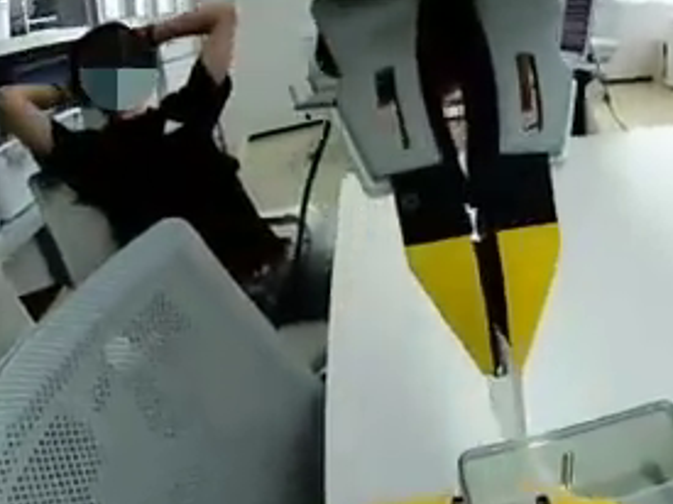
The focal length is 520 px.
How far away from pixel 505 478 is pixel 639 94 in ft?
15.132

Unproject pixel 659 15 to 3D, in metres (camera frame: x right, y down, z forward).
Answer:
(2.807, -2.254, 3.700)

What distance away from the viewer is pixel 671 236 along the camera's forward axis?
44.0 centimetres

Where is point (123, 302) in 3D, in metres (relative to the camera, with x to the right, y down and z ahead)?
(-0.124, 0.027, 0.279)

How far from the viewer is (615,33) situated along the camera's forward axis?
12.790 ft

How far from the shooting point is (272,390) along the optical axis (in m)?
0.340

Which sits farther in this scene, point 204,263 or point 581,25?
point 581,25

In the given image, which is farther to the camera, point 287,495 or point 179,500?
point 287,495

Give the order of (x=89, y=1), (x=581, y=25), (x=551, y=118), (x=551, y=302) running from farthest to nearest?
(x=89, y=1) → (x=581, y=25) → (x=551, y=302) → (x=551, y=118)

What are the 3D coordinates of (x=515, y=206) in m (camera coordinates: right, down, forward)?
(0.053, -0.014, 0.148)

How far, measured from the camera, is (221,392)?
0.306m

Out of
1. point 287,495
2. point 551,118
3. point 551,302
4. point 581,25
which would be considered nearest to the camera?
point 551,118

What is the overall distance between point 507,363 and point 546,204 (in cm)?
5.2

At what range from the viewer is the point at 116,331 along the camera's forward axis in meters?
0.267

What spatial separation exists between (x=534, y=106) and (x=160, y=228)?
9.68 inches

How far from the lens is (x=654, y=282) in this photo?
1.253 ft

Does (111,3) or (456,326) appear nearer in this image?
(456,326)

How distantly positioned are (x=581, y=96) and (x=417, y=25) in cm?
94.3

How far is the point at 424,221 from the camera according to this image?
15.1cm

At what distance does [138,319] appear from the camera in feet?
0.926

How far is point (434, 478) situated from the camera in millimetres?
278

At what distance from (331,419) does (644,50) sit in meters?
4.922

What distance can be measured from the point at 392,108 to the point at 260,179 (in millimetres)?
3605
